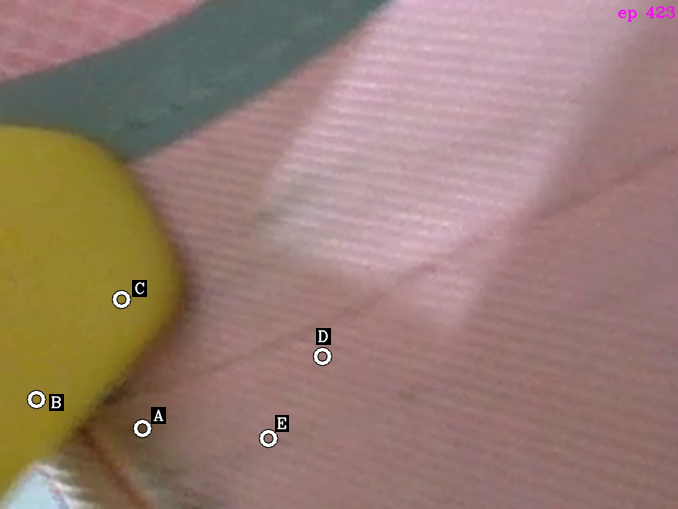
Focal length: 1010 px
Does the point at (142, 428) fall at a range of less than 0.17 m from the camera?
yes
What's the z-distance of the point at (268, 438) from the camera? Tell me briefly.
The camera is 0.082 m from the point at (268, 438).
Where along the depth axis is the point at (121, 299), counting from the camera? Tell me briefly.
Close to 0.077 m.
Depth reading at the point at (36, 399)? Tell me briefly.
Roughly 0.068 m from the viewpoint.
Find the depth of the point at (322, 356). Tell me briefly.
0.081 m from the camera.
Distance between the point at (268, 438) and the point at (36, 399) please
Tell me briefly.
Looks like 0.021 m.
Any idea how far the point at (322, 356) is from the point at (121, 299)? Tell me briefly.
About 0.016 m apart.
